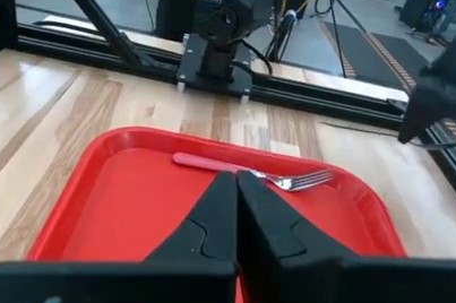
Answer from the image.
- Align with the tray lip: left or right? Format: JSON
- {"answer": "left"}
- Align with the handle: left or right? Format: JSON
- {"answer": "left"}
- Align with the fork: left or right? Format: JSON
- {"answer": "right"}
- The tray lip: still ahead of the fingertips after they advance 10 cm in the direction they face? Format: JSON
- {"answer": true}
